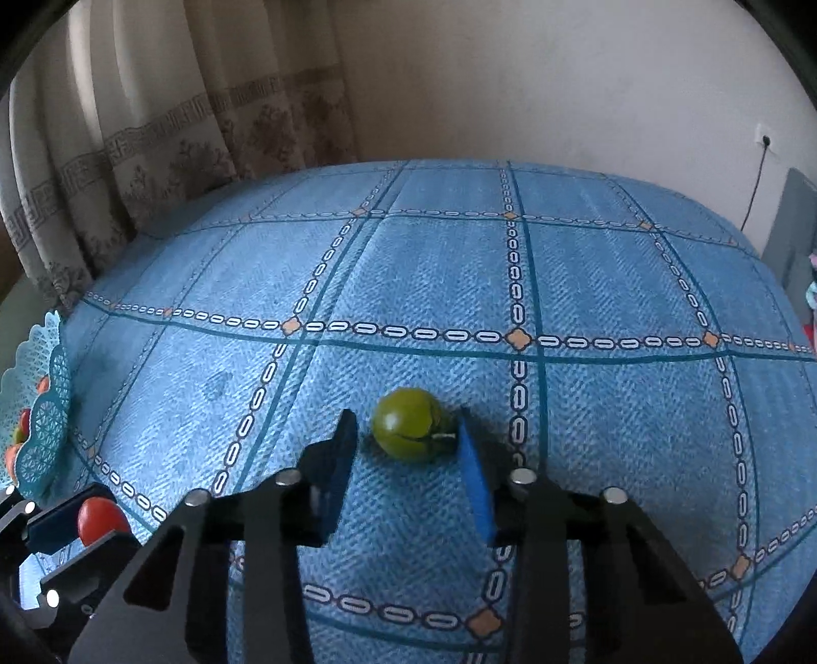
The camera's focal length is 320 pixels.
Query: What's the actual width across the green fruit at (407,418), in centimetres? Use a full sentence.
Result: The physical width of the green fruit at (407,418) comes out to 2.4 centimetres.
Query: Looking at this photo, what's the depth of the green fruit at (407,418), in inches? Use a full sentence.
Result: Along the camera's viewing axis, the green fruit at (407,418) is 3.9 inches out.
